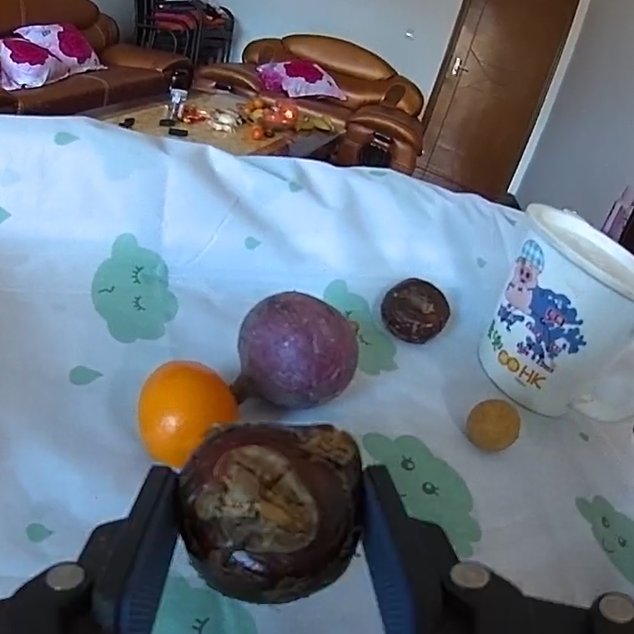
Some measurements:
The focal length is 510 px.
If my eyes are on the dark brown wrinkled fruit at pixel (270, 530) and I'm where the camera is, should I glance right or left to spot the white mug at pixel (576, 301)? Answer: Right.
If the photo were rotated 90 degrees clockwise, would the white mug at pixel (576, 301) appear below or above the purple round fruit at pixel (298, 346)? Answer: Below.
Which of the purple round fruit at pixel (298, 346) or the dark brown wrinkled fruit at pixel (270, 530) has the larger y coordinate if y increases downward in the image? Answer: The dark brown wrinkled fruit.
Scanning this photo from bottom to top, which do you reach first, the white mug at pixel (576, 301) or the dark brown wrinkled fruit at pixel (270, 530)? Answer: The dark brown wrinkled fruit.
